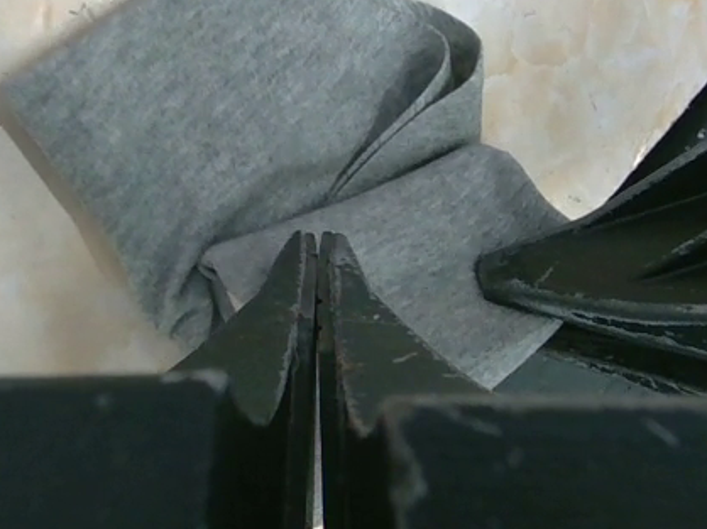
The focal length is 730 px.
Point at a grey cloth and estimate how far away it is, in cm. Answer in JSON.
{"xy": [254, 114], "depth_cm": 16.8}
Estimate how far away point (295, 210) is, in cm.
17.5
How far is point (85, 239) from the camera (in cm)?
15.5
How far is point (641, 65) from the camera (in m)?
0.257
